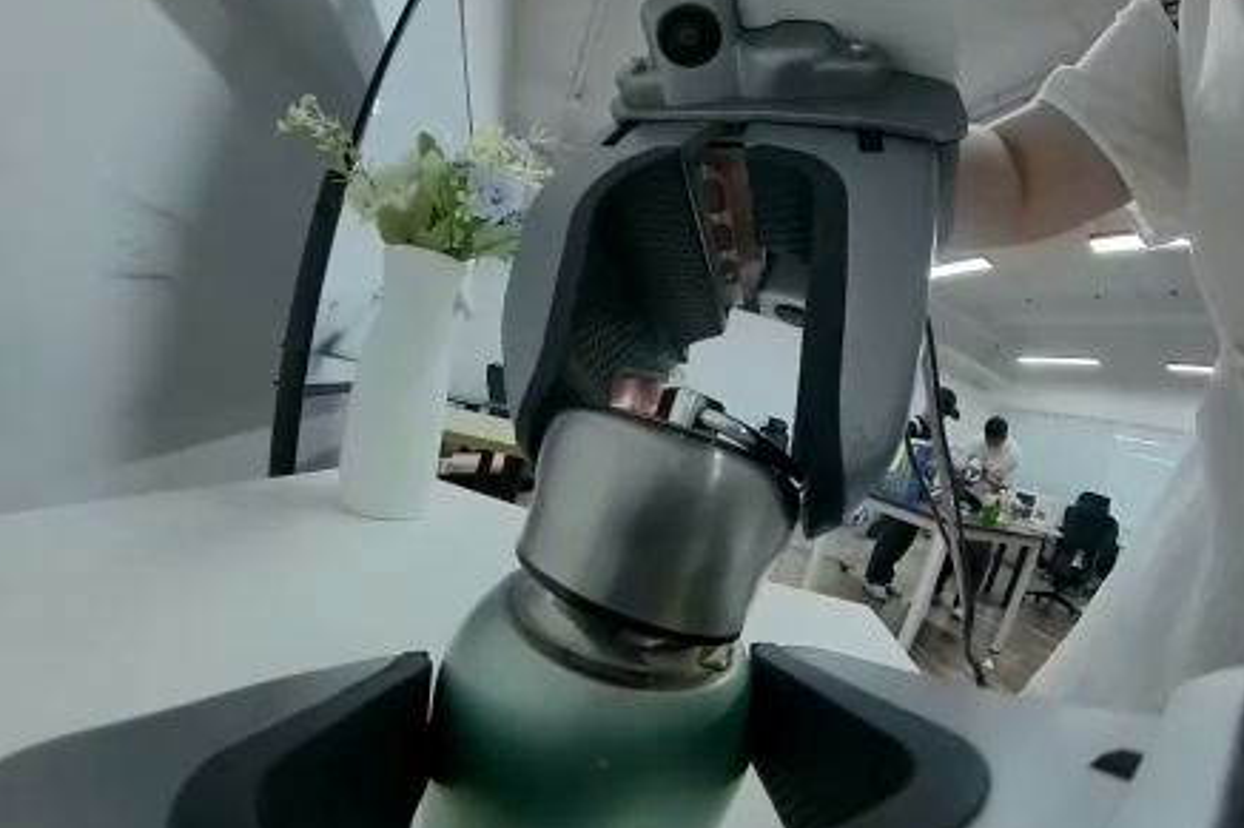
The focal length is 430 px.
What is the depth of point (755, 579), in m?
0.082
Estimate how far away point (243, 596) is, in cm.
19.8
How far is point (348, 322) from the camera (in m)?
0.643
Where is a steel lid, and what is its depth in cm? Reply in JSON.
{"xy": [656, 519], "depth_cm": 7.4}
